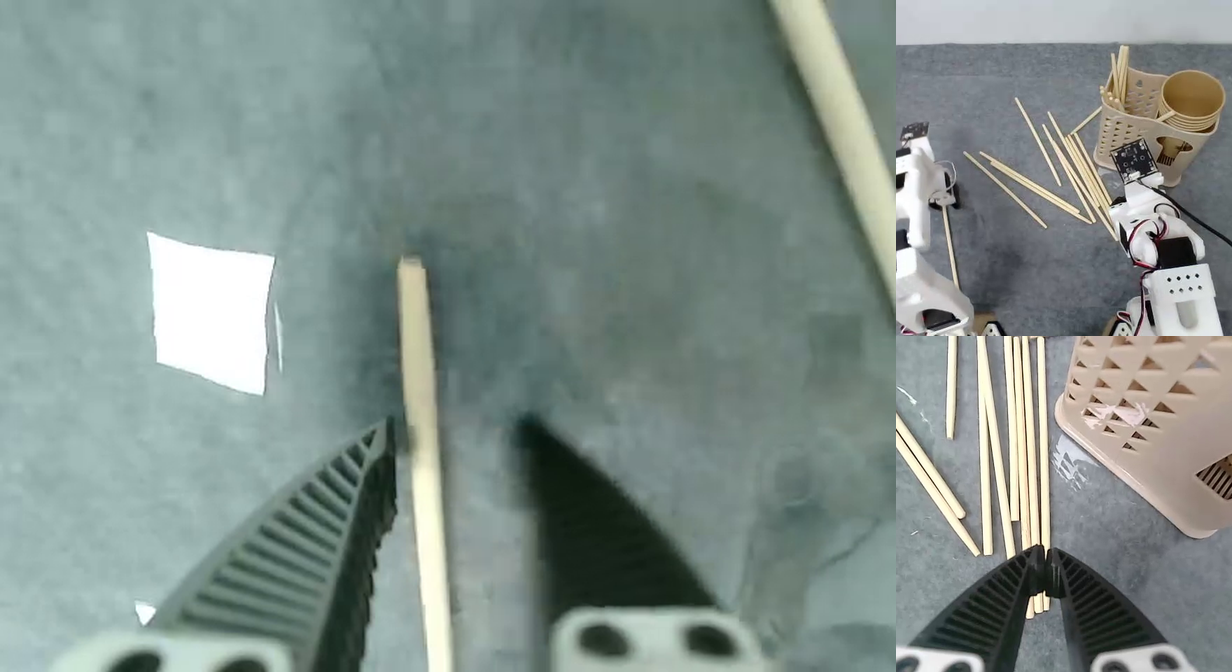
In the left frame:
The width across the white paper scrap at pixel <211, 309> works out to 2.0 cm.
Along the camera's viewing axis, the white paper scrap at pixel <211, 309> is 10.3 cm out.
